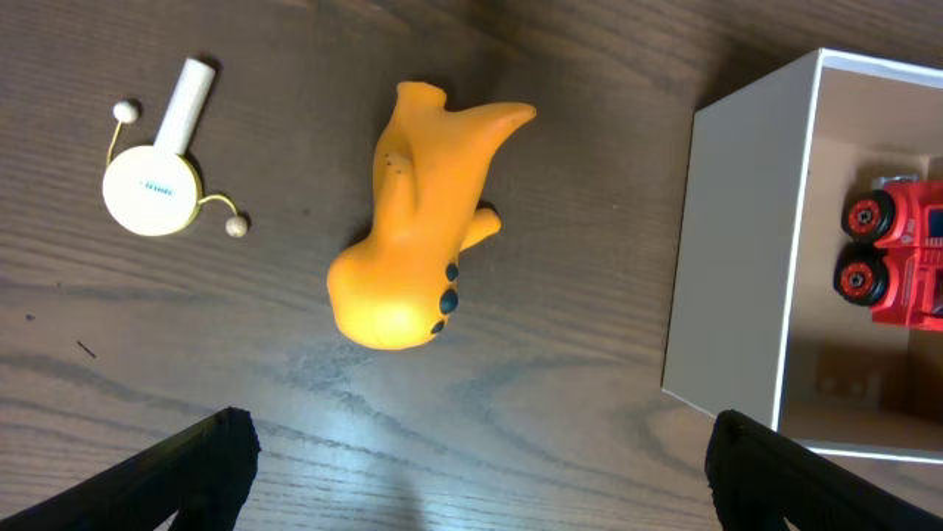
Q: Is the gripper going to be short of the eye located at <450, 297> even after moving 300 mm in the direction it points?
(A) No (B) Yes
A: A
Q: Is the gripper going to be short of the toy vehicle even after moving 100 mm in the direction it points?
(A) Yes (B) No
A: A
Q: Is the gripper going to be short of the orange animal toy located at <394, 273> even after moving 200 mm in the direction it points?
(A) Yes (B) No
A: B
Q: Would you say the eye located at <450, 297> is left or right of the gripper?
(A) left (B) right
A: A
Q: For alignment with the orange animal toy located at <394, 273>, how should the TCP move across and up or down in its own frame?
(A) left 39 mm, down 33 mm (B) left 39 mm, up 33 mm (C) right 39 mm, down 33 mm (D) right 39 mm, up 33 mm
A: A
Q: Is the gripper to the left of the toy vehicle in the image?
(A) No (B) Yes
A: B
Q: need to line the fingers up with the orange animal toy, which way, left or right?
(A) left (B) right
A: A
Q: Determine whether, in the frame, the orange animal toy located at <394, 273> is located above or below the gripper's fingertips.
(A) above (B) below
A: A
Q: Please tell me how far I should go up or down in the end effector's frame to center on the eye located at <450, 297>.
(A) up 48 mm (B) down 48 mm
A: B
